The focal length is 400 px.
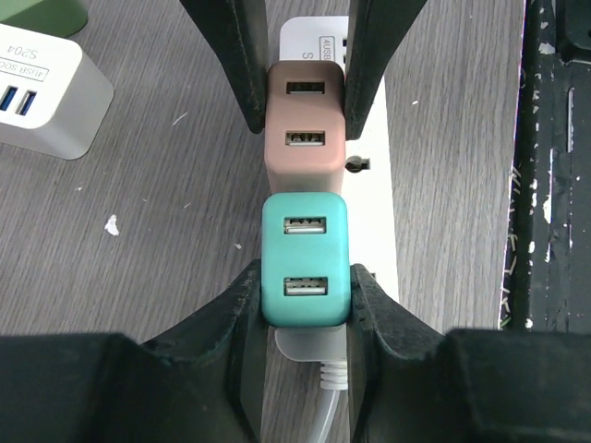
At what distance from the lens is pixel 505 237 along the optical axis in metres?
0.190

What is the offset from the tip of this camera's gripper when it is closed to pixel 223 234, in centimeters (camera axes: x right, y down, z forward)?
(-3.9, -1.2, 4.6)

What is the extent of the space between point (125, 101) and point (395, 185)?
0.150m

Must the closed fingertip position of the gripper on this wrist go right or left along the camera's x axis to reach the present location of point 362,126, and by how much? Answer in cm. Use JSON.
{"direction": "right", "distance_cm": 1.9}

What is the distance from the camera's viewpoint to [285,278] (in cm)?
11.3

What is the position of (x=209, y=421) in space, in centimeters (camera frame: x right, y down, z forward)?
(-1.5, 3.5, 6.9)

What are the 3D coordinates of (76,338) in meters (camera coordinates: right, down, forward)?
(-0.020, 0.011, 0.037)

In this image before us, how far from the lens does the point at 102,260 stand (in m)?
0.193

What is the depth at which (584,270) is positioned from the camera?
184 millimetres

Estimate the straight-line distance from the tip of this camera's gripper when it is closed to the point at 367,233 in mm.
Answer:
31

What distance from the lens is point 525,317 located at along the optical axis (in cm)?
18.0

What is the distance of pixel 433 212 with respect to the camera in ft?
0.639

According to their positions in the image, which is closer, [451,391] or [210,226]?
[451,391]

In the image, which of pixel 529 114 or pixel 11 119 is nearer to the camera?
pixel 11 119

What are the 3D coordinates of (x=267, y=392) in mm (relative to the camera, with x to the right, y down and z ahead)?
(-12, 75, 175)

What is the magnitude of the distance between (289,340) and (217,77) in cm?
14.7

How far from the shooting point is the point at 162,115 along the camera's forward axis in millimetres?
214

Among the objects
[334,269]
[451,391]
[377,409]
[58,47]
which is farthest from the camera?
[58,47]

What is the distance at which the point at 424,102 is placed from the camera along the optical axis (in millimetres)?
212

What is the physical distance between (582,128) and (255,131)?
0.180 m

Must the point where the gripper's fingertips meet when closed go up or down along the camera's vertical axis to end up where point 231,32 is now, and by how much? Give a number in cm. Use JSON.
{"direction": "up", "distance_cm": 6.5}

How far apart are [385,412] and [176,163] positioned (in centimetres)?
16.6

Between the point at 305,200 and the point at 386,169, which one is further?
the point at 386,169

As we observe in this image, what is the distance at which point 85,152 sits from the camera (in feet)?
0.685

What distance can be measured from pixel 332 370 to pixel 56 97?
0.556 feet

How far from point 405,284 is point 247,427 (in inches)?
4.09

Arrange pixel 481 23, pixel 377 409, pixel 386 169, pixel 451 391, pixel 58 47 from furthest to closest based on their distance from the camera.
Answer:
1. pixel 481 23
2. pixel 58 47
3. pixel 386 169
4. pixel 377 409
5. pixel 451 391
